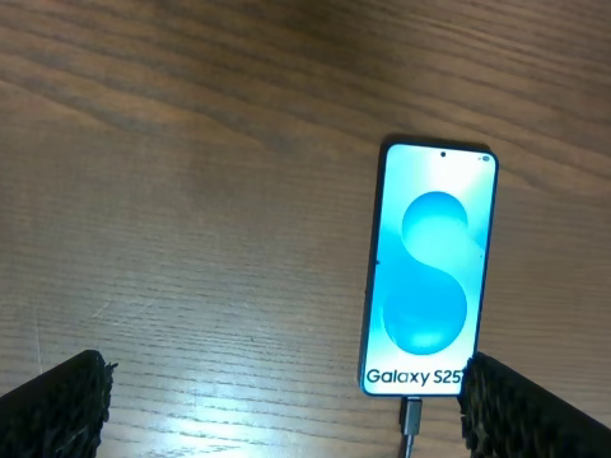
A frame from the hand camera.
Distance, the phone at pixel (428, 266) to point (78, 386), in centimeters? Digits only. 21.6
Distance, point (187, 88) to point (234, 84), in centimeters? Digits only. 2.6
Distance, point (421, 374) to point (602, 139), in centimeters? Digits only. 20.1
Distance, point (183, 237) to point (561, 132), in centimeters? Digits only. 25.4
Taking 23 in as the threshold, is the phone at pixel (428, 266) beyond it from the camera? no
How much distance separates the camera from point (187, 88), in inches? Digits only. 9.0
